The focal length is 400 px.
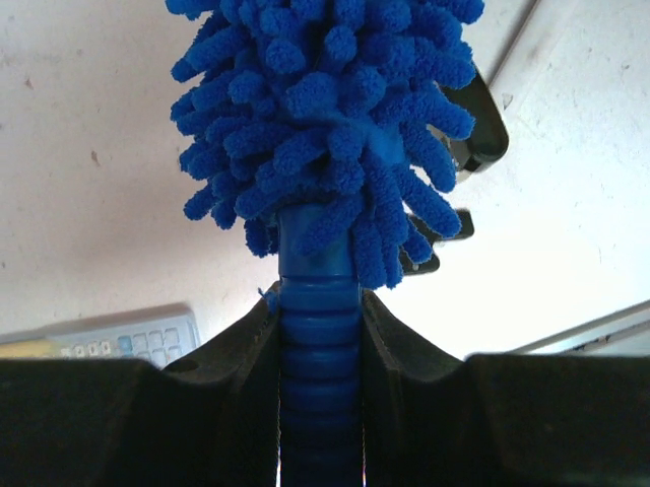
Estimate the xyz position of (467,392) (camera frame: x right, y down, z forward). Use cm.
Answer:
(1.5, 1.6, 4.2)

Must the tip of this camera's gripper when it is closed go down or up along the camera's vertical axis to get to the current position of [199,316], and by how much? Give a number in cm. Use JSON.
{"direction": "down", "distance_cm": 3.5}

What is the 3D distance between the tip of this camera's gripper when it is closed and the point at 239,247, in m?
0.15

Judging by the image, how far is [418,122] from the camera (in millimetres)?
109

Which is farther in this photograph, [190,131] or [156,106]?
[156,106]

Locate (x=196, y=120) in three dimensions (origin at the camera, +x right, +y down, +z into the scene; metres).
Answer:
(-0.037, -0.035, 0.114)

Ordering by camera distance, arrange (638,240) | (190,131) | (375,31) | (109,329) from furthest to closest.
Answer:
(638,240)
(109,329)
(190,131)
(375,31)

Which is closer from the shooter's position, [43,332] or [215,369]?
[215,369]

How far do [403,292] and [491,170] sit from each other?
114mm

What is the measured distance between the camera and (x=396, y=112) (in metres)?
0.10

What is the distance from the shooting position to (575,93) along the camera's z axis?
303 millimetres

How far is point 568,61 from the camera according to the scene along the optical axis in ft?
0.98

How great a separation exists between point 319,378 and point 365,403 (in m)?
0.01

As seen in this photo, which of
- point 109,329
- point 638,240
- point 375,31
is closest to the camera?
point 375,31

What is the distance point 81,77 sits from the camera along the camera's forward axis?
0.27 m

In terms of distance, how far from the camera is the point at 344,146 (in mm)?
91

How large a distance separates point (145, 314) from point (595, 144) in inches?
14.32

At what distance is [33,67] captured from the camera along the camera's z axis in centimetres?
26.4

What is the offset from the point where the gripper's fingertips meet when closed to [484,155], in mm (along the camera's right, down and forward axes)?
(98, -70, 89)

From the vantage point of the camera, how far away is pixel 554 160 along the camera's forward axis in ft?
1.00

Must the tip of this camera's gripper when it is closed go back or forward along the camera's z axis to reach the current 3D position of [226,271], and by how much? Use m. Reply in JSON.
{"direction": "forward", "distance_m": 0.139}

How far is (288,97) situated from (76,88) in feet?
0.81

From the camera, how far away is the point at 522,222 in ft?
1.01

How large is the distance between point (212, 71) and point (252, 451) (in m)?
0.10

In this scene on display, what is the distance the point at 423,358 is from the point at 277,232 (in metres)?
0.06

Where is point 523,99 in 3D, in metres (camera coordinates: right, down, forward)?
(0.146, -0.106, 0.292)

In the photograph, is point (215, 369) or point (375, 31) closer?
point (215, 369)
